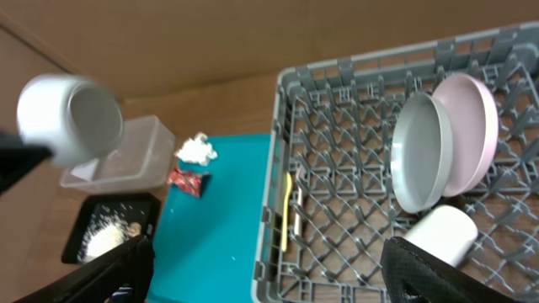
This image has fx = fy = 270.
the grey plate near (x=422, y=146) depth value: 17.1 inches
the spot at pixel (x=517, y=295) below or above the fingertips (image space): below
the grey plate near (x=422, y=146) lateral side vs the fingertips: right
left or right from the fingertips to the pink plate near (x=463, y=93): right
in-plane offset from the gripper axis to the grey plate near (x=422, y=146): right by 9.7 inches, then down by 4.1 inches
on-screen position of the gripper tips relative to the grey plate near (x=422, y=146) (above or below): below
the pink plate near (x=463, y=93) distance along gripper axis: 13.0 inches
